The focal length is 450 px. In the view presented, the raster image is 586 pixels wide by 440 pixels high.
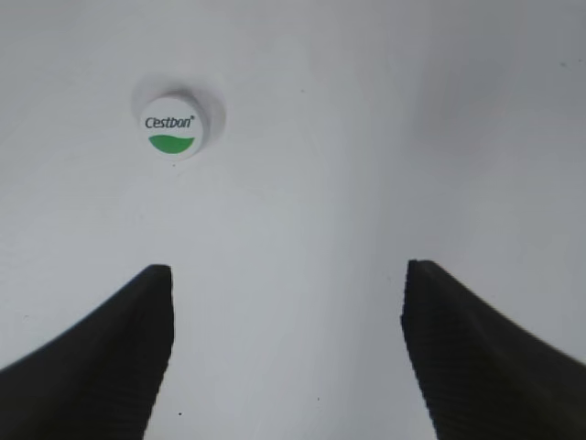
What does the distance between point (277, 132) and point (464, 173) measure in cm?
9.6

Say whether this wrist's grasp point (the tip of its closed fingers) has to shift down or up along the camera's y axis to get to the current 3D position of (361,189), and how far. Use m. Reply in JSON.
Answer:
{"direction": "up", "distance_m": 0.033}

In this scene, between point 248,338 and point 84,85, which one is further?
point 248,338

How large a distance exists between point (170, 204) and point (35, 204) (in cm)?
7.0

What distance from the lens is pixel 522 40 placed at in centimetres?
20.7

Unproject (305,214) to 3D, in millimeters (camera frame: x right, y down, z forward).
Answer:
(5, 6, 233)

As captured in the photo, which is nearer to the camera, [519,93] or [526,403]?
[526,403]

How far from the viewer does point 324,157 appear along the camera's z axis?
0.737 feet

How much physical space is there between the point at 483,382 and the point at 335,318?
0.17 meters

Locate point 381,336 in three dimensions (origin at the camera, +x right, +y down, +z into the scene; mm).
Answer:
(48, 75, 252)

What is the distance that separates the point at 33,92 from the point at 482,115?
0.22 m

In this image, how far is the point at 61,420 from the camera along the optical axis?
65mm

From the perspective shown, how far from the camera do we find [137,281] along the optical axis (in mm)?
105

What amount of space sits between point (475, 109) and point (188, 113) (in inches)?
5.37

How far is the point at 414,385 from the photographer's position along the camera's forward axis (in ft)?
0.85

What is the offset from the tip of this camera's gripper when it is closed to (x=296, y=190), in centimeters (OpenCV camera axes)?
(0.2, -3.2, 10.9)

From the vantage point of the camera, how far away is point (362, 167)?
0.23 meters

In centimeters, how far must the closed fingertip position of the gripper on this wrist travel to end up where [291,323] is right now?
13.7

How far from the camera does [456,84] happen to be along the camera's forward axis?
214 millimetres

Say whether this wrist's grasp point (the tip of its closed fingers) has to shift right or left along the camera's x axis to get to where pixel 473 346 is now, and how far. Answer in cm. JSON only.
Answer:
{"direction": "right", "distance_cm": 3.3}

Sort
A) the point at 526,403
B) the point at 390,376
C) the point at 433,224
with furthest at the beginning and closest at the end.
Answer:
the point at 390,376 → the point at 433,224 → the point at 526,403

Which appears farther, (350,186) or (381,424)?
(381,424)

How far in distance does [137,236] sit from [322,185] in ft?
0.33

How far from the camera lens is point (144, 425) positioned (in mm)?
102

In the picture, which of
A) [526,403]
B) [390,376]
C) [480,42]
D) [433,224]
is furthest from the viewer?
[390,376]

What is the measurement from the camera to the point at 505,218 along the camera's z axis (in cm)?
23.1

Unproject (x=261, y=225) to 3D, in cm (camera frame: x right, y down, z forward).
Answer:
(-1.8, 1.2, 23.6)
